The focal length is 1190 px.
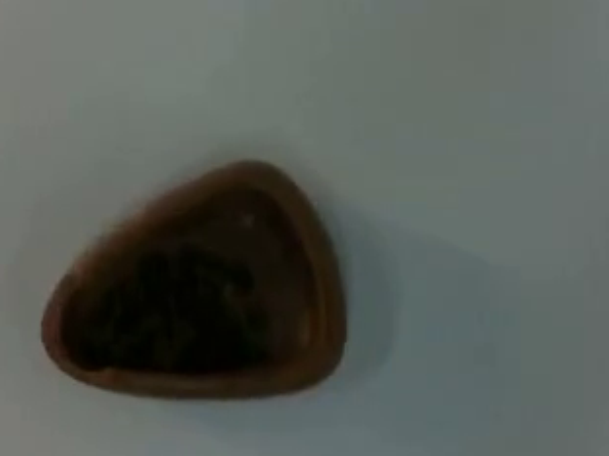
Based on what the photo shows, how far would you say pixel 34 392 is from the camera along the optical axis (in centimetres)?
38.5

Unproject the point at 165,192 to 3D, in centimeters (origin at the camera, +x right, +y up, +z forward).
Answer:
(-4.6, 1.2, 40.0)

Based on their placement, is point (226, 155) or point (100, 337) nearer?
point (100, 337)

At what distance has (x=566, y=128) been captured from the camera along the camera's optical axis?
16.05 inches

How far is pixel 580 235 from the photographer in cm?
40.0

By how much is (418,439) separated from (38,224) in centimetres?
14.4

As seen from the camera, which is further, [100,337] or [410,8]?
[410,8]

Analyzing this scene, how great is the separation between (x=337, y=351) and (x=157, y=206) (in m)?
0.075

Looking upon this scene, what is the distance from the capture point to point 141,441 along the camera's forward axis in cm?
38.3

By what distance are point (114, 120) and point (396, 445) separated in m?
0.144

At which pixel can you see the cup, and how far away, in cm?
[200, 286], 37.4 cm

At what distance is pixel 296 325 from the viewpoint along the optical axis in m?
0.369

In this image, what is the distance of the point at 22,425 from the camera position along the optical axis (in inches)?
15.08

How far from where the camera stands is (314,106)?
407mm

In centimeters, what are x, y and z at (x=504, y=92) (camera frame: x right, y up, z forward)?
(6.8, 4.6, 41.0)

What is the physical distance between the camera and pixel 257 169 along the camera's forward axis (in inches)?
14.97

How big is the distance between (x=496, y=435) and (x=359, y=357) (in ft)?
0.168
